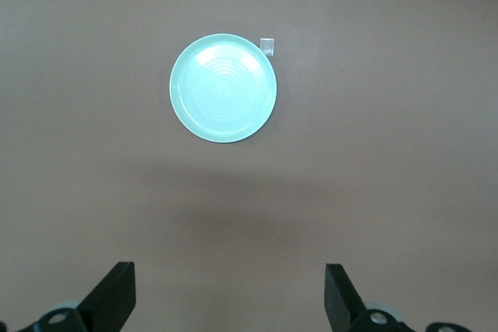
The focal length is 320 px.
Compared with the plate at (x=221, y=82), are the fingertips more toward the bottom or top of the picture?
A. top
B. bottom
B. bottom
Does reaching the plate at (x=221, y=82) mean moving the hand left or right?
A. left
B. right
A. left
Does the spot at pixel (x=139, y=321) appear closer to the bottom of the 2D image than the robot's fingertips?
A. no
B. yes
B. yes
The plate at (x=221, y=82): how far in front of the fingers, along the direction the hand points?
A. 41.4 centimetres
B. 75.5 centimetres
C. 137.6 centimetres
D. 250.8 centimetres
A. 41.4 centimetres
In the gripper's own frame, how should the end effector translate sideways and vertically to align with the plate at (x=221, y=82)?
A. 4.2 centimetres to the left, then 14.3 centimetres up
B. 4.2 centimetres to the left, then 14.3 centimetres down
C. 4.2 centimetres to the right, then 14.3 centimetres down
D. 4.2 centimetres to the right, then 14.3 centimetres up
A. 4.2 centimetres to the left, then 14.3 centimetres up
